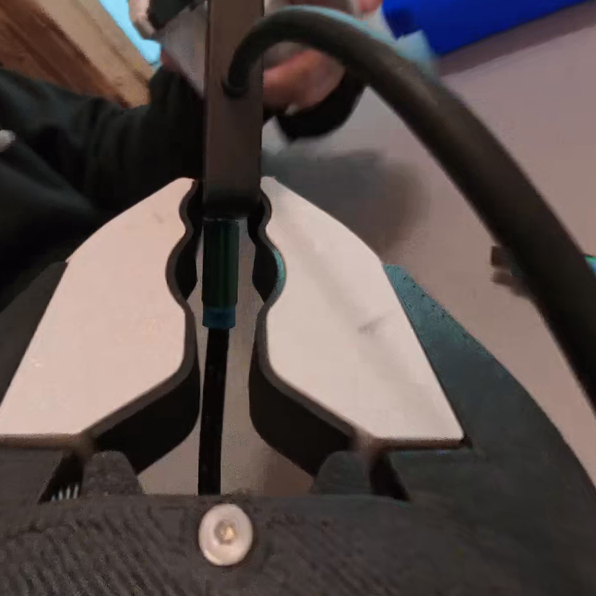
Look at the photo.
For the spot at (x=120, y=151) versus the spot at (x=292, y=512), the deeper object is the spot at (x=120, y=151).
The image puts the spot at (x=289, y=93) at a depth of 23 centimetres.
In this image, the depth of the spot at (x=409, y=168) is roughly 28 centimetres.
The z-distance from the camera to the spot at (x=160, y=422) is 7 centimetres.
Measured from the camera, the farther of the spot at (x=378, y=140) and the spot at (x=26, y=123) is the spot at (x=26, y=123).
